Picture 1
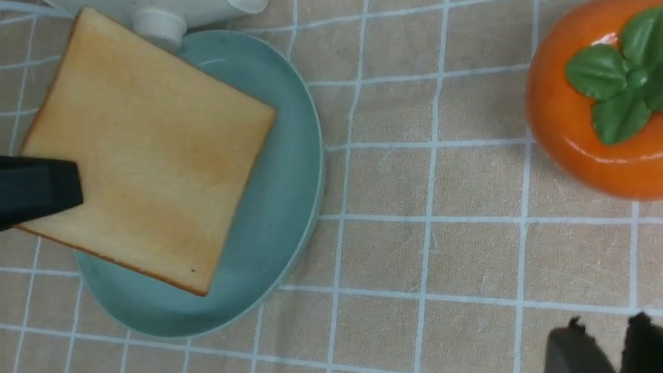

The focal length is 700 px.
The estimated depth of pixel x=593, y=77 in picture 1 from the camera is 11.1 inches.
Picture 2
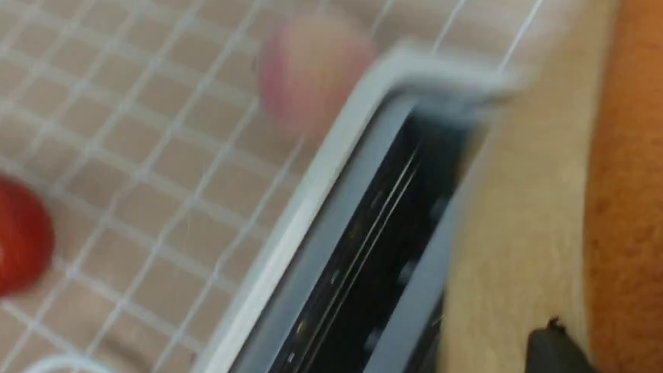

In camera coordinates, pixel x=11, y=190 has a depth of 18.9 inches.
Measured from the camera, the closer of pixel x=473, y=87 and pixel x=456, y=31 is pixel x=473, y=87.
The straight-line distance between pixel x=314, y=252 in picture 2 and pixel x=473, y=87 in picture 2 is 3.6 inches.
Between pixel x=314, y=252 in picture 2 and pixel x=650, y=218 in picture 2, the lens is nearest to pixel x=650, y=218 in picture 2.
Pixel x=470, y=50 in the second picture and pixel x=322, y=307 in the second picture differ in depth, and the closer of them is pixel x=322, y=307 in the second picture.
